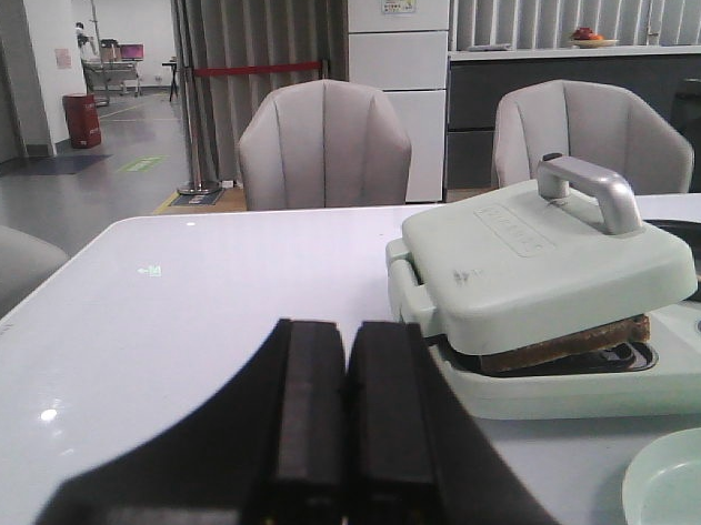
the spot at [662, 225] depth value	57.4 cm
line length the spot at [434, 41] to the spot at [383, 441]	330.2 cm
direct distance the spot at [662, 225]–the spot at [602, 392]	29.4 cm
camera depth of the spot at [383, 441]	7.7 cm
